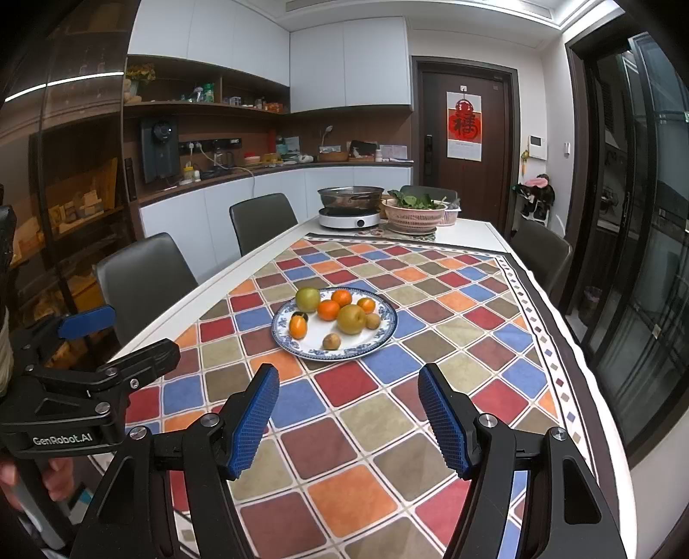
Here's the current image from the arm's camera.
Q1. farther from camera: the spot at pixel (428, 472) or the spot at pixel (310, 89)? Reply in plain English.
A1. That's the spot at pixel (310, 89).

Q2. If I'm looking through this camera, how far away is the spot at pixel (247, 82)? Round it. Reply in plain English.
A2. The camera is 1.39m from the spot at pixel (247, 82).

Q3. Distance, the spot at pixel (310, 89) to the spot at pixel (321, 244)? Round it. Reply in plain English.
A3. Around 1.77m.

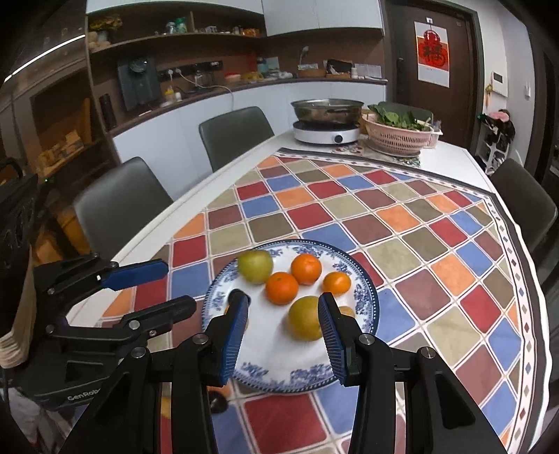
Q4. farther from camera: the spot at pixel (359, 66) or the spot at pixel (292, 420)? Reply in plain English.
A4. That's the spot at pixel (359, 66).

Q5. If I'm looking through this camera, how far away is the spot at pixel (311, 360)? Round it. Reply in plain English.
A5. The camera is 0.20m from the spot at pixel (311, 360).

Q6. Distance, the spot at pixel (311, 360) to the spot at pixel (392, 410)? Round it. Reply in plain English.
A6. Around 0.18m.

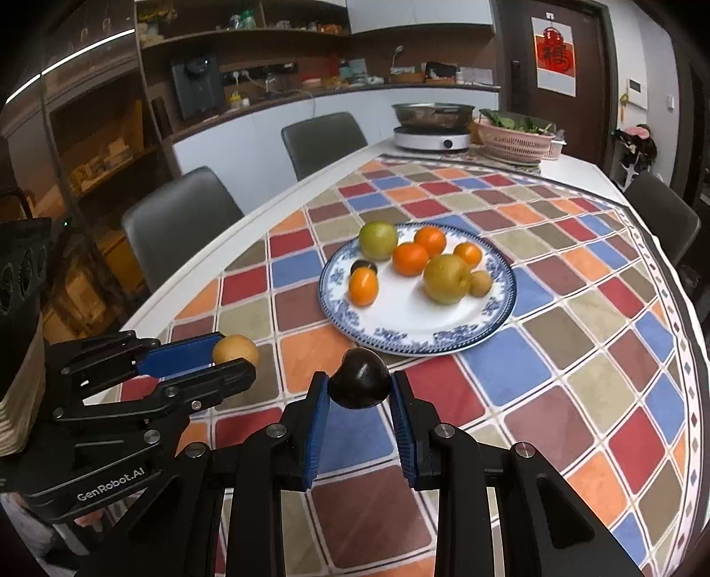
Q7. farther from camera: the spot at pixel (372, 489) or the spot at pixel (156, 148)? Reply in plain English.
A7. That's the spot at pixel (156, 148).

Q8. If I'm looking through this camera, how far away is the spot at pixel (284, 164)? Round it. Reply in plain English.
A8. The camera is 1.14m from the spot at pixel (284, 164).

Q9. Distance, the spot at pixel (562, 189) to the spot at pixel (372, 489)? Round it. Reply in plain English.
A9. Around 0.70m.

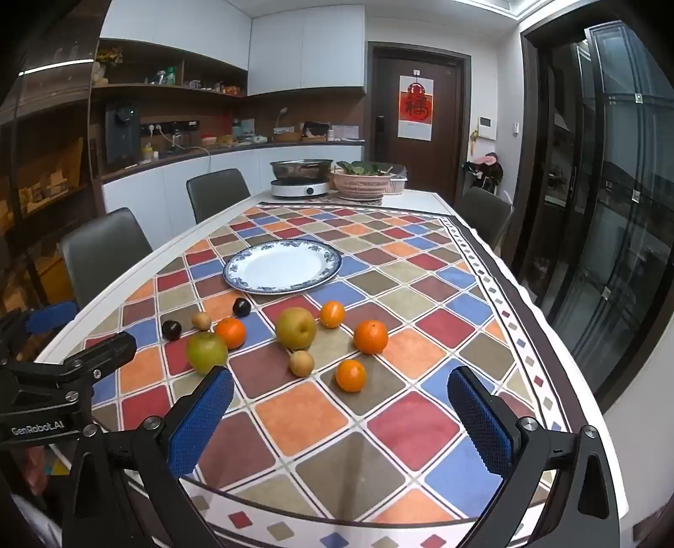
Q10. farther from camera: the spot at pixel (559, 251) or the spot at pixel (171, 310)? Reply in plain English.
A10. That's the spot at pixel (559, 251).

Q11. If I'm looking through this camera, how far away is the spot at pixel (263, 184)? Round it. Reply in plain English.
A11. The camera is 2.09m from the spot at pixel (263, 184).

Q12. Distance, the spot at pixel (263, 184) to the spot at pixel (370, 147)? Round it. Reply in plain English.
A12. Around 1.04m.

